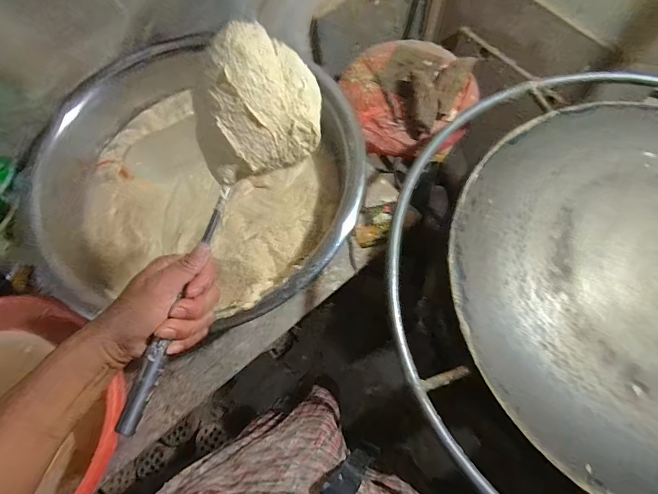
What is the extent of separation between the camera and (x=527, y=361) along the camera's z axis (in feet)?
1.663

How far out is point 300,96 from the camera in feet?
1.118

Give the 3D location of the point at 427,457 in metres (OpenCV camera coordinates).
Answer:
(0.312, 0.660, 1.170)

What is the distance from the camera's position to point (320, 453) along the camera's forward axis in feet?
1.595

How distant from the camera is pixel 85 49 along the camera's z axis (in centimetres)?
69.9

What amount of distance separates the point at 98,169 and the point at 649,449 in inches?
39.86

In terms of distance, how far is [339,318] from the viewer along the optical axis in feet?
4.528

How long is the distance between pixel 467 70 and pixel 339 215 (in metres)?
0.491

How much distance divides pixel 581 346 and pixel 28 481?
2.049 feet

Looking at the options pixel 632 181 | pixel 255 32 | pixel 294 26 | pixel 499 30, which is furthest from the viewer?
pixel 499 30

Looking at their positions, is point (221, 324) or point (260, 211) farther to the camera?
point (260, 211)

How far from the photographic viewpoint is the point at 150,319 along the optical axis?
32.7 cm

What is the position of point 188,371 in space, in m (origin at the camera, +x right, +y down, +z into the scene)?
(-0.269, 0.240, 0.730)

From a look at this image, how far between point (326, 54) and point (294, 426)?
90.1 cm

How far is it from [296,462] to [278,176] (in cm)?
50.6

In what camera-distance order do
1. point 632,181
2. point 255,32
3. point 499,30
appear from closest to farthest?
point 255,32 < point 632,181 < point 499,30

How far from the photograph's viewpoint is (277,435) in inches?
22.23

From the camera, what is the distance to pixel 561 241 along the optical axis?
557 mm

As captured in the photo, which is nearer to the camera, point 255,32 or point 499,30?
point 255,32

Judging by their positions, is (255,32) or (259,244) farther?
(259,244)

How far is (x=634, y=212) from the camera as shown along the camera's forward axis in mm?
564

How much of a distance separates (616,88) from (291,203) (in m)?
0.782

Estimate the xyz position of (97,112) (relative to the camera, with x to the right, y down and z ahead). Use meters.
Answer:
(-0.475, -0.276, 0.778)
